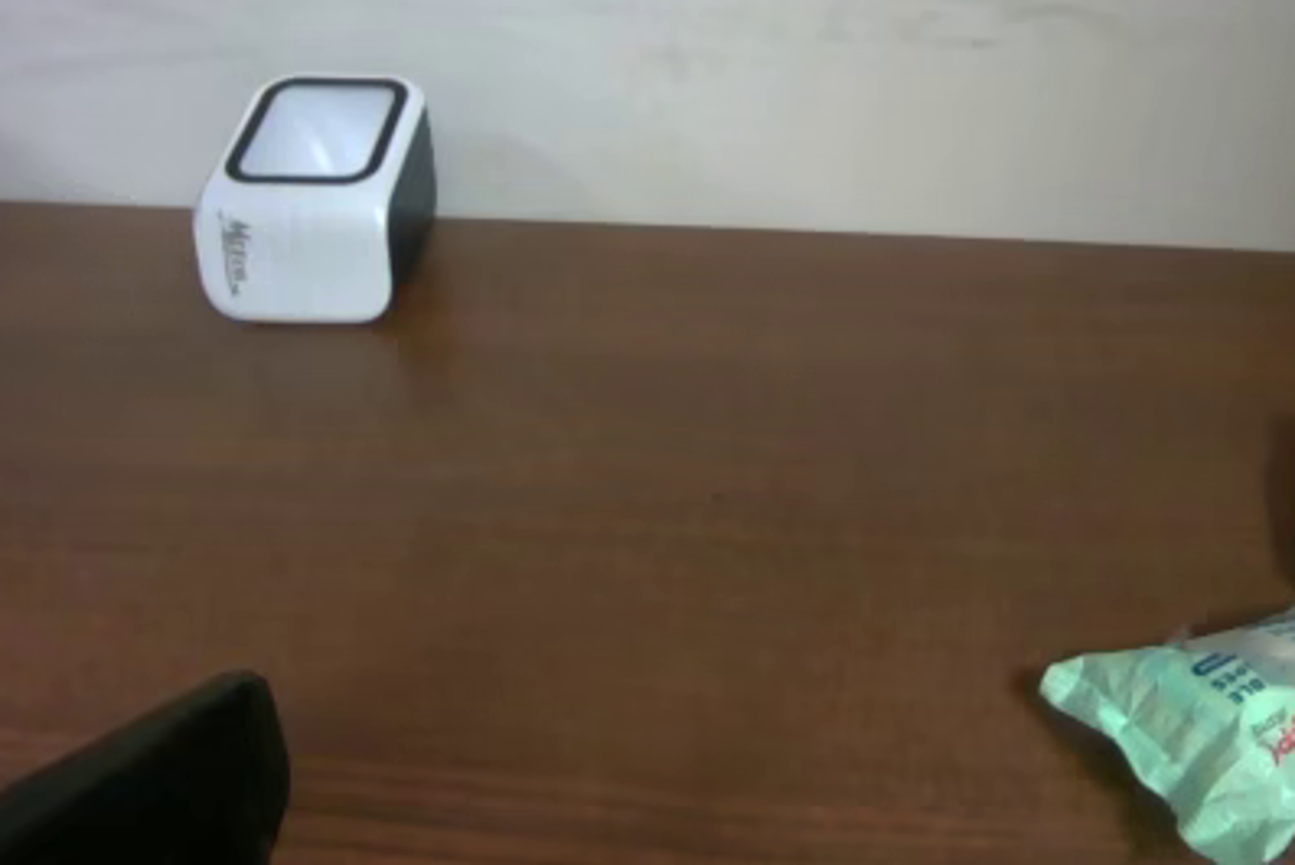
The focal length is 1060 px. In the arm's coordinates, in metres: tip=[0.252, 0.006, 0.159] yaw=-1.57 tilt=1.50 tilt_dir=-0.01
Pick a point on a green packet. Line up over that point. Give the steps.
Green packet: pixel (1231, 709)
Going straight down, the gripper lands: below the picture
Offset right in the picture ~ 0.111 m
Offset up in the picture ~ 0.123 m
Picture right, in the arm's axes = (cos(yaw), sin(yaw)) = (cos(-1.57), sin(-1.57)) = (0.001, -1.000)
Picture up, in the arm's axes = (-sin(yaw), cos(yaw)) = (1.000, 0.001)
Move = offset right * picture right + offset up * picture up = 0.111 * (0.001, -1.000) + 0.123 * (1.000, 0.001) = (0.123, -0.111) m
Goal = tip + move = (0.252, 0.006) + (0.123, -0.111) = (0.375, -0.105) m
Distance to move = sqrt(0.123**2 + (-0.111)**2) = 0.166 m
Lined up already (within 0.02 m)? 0.166 >= 0.02, so no
